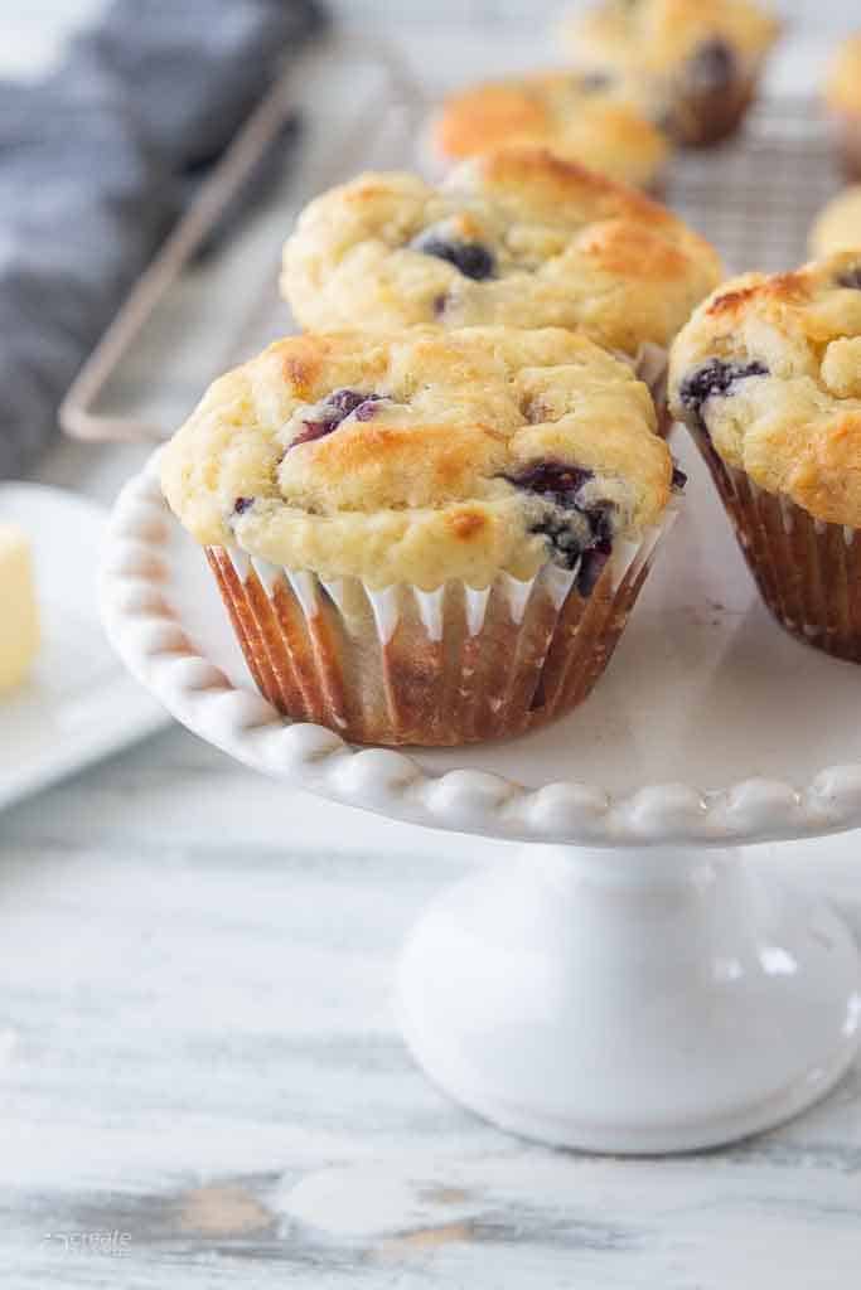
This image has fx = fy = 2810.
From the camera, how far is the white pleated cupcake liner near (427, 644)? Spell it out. forty-three centimetres
